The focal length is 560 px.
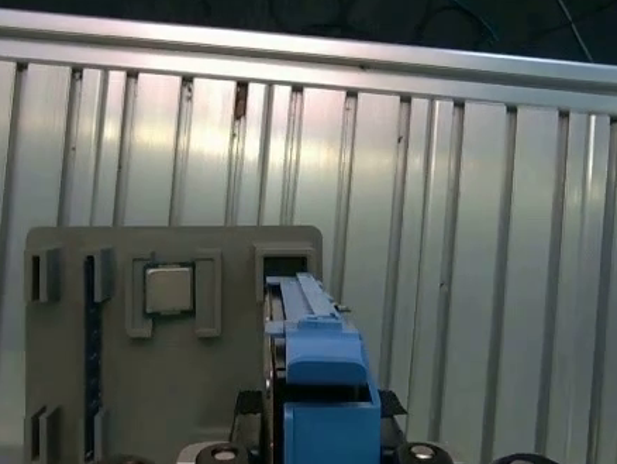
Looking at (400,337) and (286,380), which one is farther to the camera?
(400,337)

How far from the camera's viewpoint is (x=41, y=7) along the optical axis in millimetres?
1190

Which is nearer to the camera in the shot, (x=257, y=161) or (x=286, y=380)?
(x=286, y=380)

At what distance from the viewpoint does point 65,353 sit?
15.11 inches

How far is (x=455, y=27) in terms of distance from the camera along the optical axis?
4.160 feet

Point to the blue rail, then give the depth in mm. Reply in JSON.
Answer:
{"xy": [323, 398], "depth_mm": 132}

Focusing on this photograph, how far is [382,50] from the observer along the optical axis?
406mm

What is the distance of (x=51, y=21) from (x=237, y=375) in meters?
0.29

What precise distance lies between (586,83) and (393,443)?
38.0 cm

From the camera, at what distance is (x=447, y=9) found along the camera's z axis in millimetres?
1264

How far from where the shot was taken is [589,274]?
1.398ft

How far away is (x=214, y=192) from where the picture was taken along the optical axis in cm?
39.9

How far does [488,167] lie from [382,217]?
88mm

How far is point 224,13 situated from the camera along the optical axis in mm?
1222

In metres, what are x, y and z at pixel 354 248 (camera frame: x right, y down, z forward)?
(0.033, 0.012, 0.410)

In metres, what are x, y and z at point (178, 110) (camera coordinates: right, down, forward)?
(-0.094, -0.088, 0.396)

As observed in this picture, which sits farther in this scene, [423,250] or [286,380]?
[423,250]

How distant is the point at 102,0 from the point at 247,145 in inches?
39.78
